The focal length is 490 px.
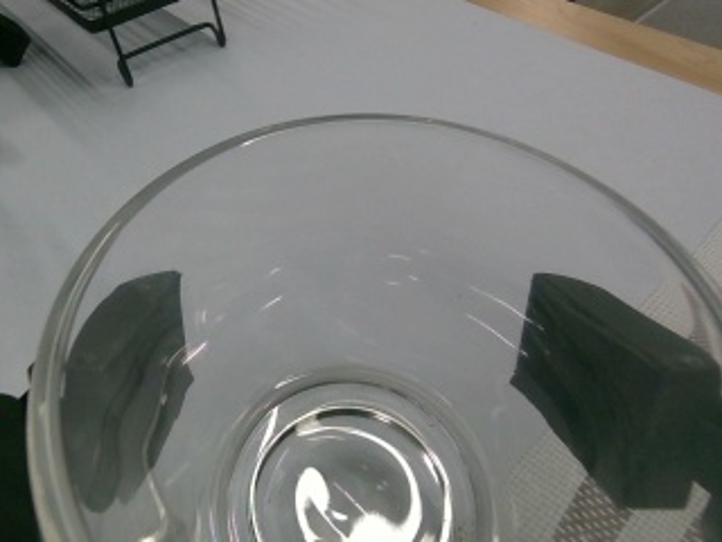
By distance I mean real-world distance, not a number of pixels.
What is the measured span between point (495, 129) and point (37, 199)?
0.706 ft

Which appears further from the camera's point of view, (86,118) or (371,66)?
(371,66)

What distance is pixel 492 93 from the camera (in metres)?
0.262

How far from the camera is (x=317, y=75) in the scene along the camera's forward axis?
27.0cm

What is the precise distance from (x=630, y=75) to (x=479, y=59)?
7.9 cm

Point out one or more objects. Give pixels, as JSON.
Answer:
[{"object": "clear drinking glass", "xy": [400, 339]}]

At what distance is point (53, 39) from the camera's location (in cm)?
29.5

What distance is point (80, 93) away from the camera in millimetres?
257

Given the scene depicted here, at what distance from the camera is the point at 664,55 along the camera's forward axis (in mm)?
330

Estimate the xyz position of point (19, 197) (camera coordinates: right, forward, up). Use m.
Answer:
(-0.154, 0.205, 0.033)

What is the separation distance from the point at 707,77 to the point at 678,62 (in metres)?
0.021

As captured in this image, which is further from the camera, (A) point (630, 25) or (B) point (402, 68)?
(A) point (630, 25)

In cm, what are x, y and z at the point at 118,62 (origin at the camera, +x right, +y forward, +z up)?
(-13.2, 25.4, 11.4)

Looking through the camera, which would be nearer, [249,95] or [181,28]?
[249,95]

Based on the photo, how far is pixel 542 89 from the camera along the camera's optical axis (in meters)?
0.266

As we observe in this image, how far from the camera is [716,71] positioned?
1.044 ft

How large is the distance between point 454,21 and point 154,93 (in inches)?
7.40

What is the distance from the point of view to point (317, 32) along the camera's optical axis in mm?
300
